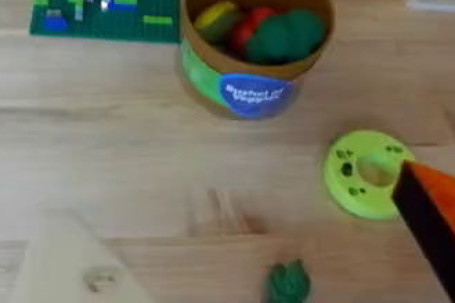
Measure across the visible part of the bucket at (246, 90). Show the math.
Physical size ≈ 12.9 cm
Edge pixels: (184, 36), (331, 36)
Size in the image = 331 − 184 = 147 px
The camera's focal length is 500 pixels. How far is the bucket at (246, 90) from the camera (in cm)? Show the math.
Depth = focal length × physical size ÷ size in the image = 500 × 12.9 ÷ 147 = 43.9 cm
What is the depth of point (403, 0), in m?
0.614
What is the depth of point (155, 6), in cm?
57.3
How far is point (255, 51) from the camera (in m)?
0.442
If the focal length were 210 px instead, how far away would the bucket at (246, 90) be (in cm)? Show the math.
Depth = focal length × physical size ÷ size in the image = 210 × 12.9 ÷ 147 = 18.4 cm
